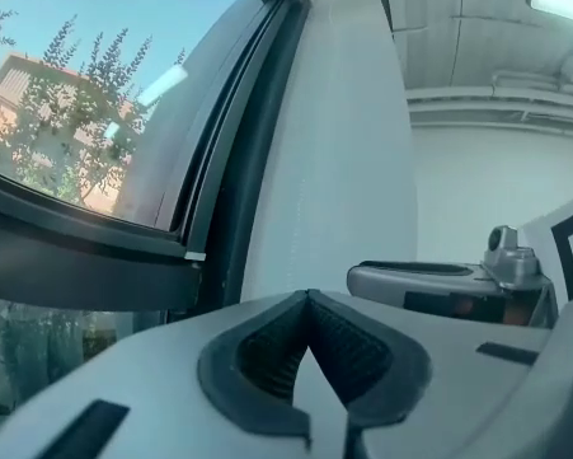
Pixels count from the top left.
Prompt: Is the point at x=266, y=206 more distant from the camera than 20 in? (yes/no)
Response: No

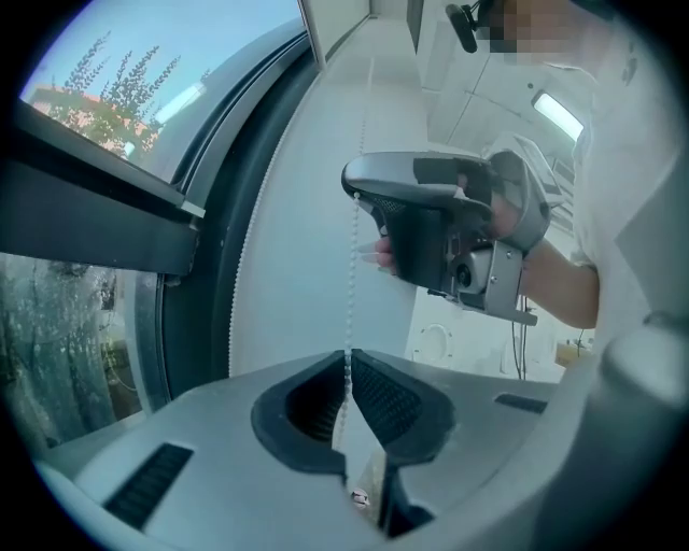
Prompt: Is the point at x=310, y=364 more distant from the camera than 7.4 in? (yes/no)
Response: No

